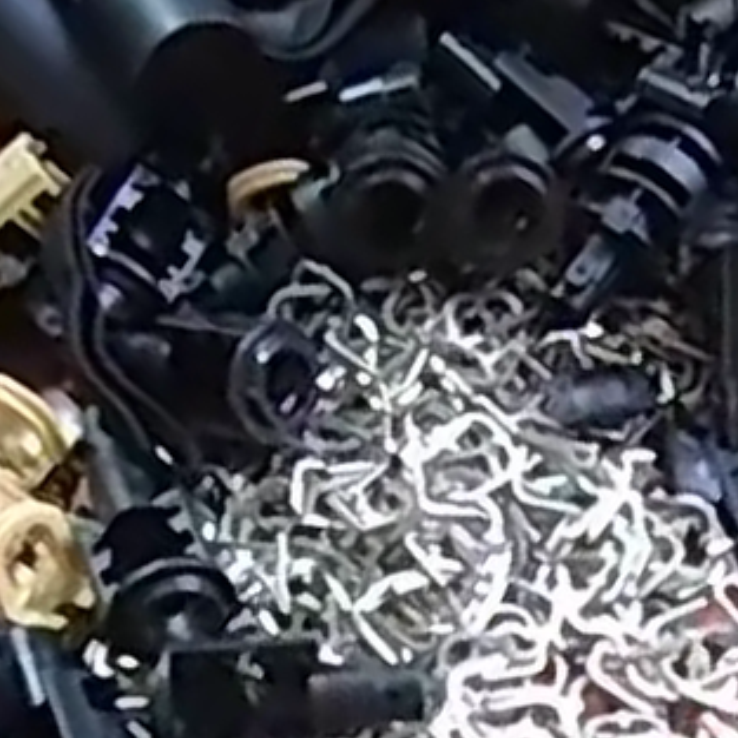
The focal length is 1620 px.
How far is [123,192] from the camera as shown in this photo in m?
0.40

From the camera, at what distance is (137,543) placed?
1.120 ft

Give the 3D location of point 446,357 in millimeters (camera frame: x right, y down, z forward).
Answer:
(18, -3, 369)

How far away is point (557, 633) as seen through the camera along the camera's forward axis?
0.34 meters

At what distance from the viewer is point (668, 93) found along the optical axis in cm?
38.9

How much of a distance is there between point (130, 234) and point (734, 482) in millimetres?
159

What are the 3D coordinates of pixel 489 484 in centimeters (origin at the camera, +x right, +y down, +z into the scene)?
(2.7, 2.5, 35.4)

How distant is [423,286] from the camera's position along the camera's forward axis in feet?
1.25

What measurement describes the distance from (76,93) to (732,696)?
20.9 centimetres

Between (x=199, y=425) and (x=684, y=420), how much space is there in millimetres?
111

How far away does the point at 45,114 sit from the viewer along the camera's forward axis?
39.8 centimetres

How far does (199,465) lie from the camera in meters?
0.36

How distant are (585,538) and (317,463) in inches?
2.43

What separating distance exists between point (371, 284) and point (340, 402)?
29mm

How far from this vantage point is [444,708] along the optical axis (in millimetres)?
332

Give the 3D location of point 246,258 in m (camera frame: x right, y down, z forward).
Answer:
(-0.028, -0.025, 0.381)

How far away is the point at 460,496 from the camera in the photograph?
13.86 inches
